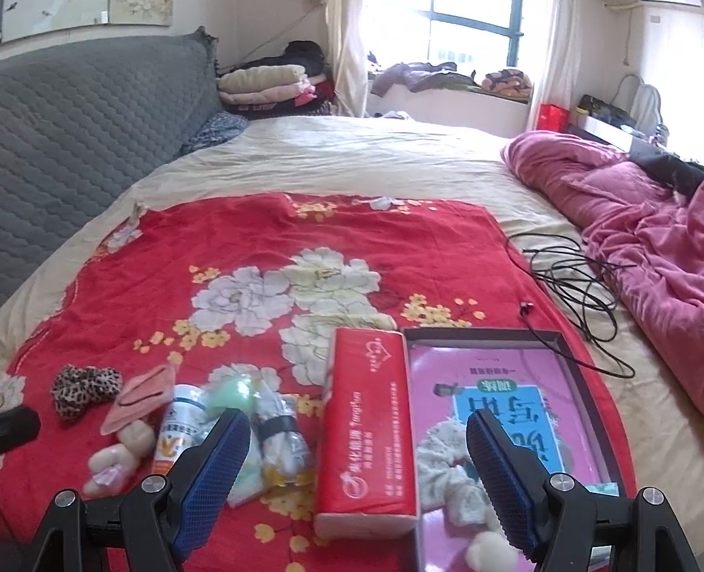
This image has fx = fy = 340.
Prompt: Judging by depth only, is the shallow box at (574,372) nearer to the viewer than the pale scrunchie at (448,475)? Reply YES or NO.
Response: NO

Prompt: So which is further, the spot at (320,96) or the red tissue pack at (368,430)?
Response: the spot at (320,96)

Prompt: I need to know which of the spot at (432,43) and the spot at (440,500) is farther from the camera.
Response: the spot at (432,43)

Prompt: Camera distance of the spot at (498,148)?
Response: approximately 1.367m

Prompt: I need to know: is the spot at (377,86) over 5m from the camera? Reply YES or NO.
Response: NO

